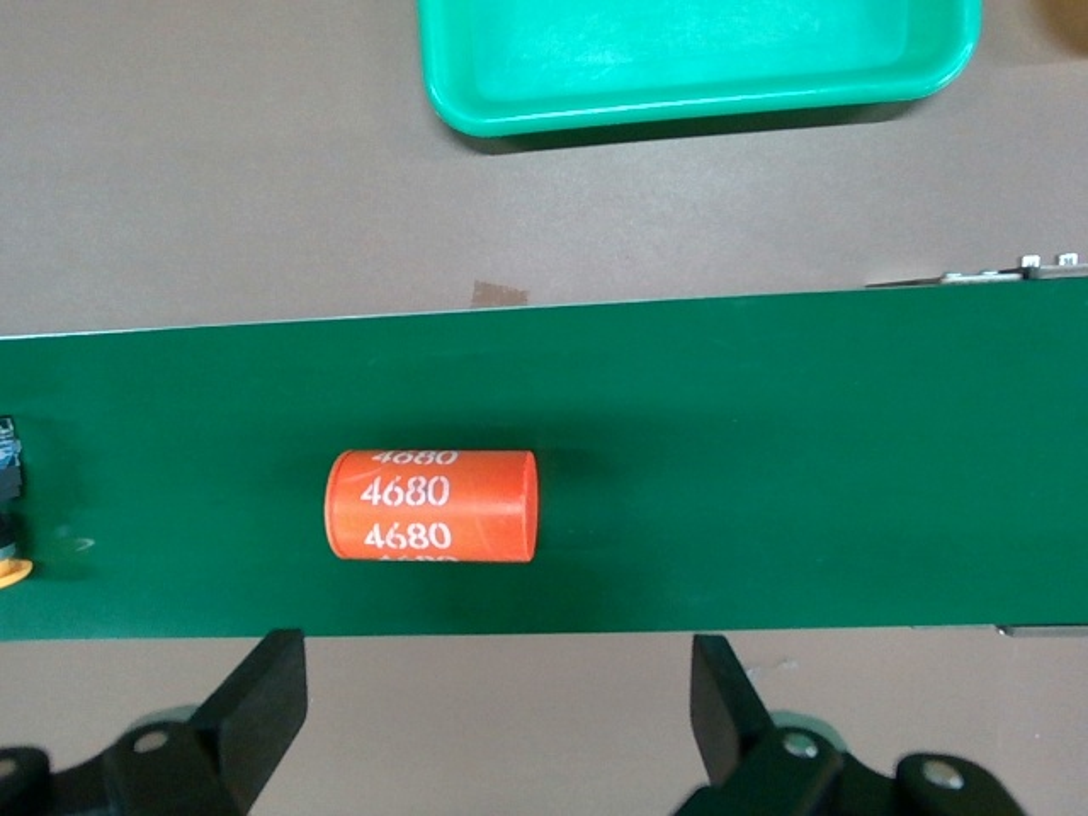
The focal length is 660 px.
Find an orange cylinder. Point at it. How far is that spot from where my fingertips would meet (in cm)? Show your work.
Where the fingertips would meet: at (504, 650), depth ≈ 16.4 cm
Orange cylinder: at (398, 505), depth ≈ 25.0 cm
Forward = object depth − fingertip depth = 25.0 − 16.4 = 8.6 cm
Right of the fingertips ≈ -4.6 cm
Down from the fingertips ≈ -2.4 cm
Distance = √(forward² + right² + down²) = √(8.6² + (-4.6)² + (-2.4)²) = 10.0 cm
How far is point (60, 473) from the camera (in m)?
0.306
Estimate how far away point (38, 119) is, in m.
0.351
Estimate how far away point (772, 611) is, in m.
0.292
